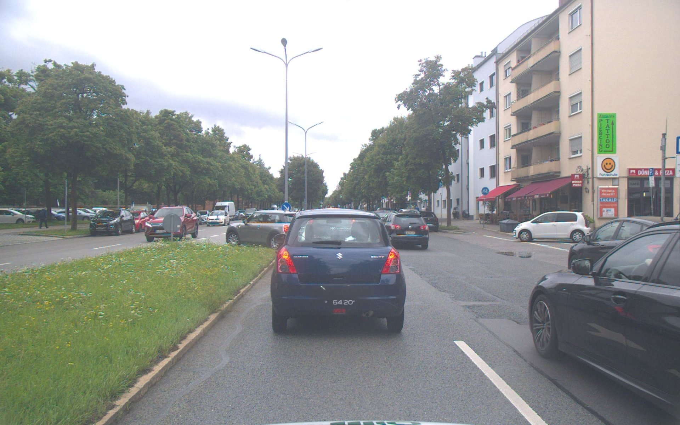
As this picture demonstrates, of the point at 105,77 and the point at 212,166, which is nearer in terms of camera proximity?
the point at 105,77

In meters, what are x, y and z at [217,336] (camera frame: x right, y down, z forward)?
(-1.53, 1.47, 6.87)

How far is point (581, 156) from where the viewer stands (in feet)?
124

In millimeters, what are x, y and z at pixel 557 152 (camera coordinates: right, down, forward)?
(16582, -4246, 44618)

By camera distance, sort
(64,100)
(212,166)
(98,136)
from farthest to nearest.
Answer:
(212,166) > (64,100) > (98,136)

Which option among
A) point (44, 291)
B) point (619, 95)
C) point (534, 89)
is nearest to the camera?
point (44, 291)

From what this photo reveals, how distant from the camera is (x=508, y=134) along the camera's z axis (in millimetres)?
52506

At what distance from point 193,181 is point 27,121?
27268mm

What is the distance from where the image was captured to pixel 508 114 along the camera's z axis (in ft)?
170

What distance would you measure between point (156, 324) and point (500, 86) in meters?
52.3

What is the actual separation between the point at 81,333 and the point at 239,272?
542 centimetres

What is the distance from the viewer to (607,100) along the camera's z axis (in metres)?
35.7

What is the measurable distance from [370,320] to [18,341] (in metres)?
4.14

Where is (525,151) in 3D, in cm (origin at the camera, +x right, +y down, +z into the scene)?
(1563, -480, 4983)

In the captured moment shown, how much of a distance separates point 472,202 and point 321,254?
6059 cm

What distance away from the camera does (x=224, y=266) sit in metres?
10.7

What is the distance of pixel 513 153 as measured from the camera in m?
50.8

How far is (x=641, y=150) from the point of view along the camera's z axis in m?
35.8

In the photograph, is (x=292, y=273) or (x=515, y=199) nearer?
(x=292, y=273)

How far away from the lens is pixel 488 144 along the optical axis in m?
58.0

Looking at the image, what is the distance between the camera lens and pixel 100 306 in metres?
7.71

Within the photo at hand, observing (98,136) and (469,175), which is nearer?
(98,136)

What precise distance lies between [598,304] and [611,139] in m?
34.3
